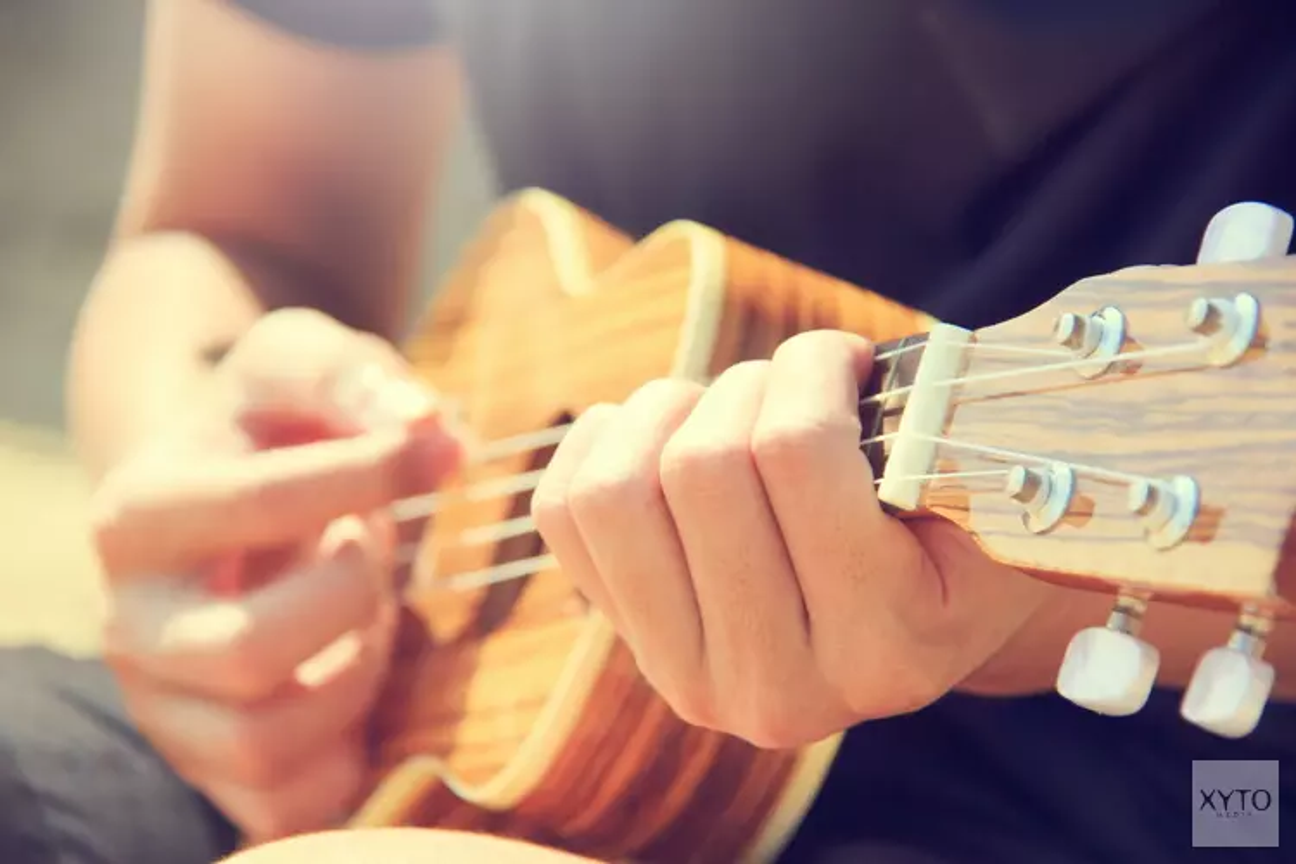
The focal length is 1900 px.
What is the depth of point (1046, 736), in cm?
46.1
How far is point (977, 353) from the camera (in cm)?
39.4
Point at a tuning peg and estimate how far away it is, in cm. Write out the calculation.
Position in the image: (1231, 683)
Endpoints: (1208, 731), (1262, 617)
Size in the image = √((1262 − 1208)² + (731 − 617)²) = 126 px
Actual size ≈ 2.3 cm
Distance from the camera = focal length × actual size / size in the image = 1900 × 2.3 / 126 = 34.7 cm
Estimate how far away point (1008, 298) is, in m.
0.497
